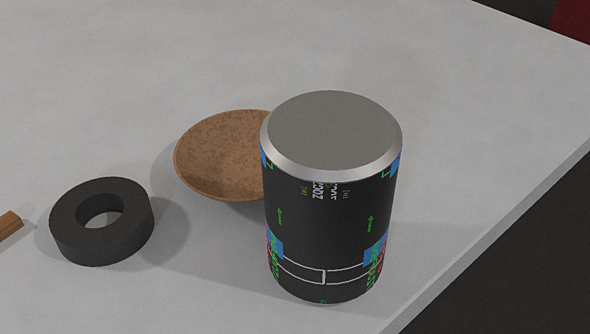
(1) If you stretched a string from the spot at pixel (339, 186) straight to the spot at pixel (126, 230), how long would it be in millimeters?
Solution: 162
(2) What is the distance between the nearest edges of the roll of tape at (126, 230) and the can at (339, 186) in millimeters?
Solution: 83
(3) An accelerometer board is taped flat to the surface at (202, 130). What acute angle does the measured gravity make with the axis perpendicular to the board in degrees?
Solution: 53
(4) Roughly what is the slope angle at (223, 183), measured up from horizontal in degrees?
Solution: 0
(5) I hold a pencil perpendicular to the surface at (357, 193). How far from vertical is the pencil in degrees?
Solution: 90
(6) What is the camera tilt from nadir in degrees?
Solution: 47
